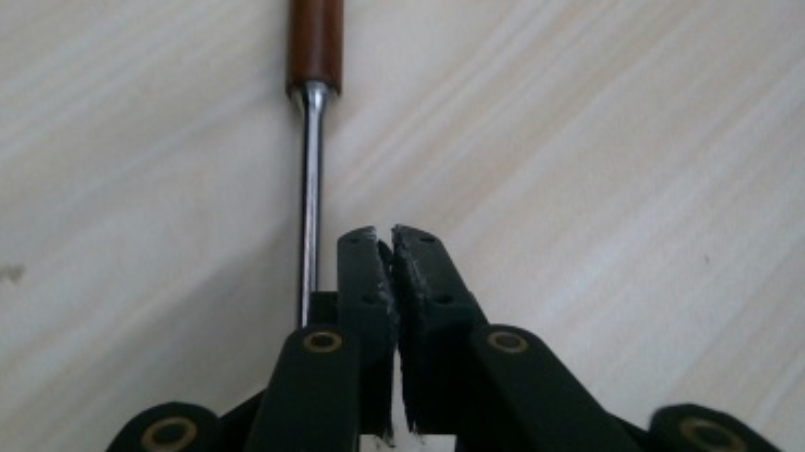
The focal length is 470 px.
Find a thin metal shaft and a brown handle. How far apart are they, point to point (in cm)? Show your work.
Thin metal shaft: pixel (314, 94), depth ≈ 14.6 cm
Brown handle: pixel (325, 24), depth ≈ 14.7 cm
Difference across the image ≈ 2.3 cm
Depth difference = 14.7 - 14.6 = 0.1 cm
Distance = sqrt(difference across the image^2 + depth difference^2) = sqrt(2.3^2 + 0.1^2) = 2.3 cm
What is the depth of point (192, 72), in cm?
15.5
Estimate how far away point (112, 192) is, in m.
0.146
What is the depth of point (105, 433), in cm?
13.4
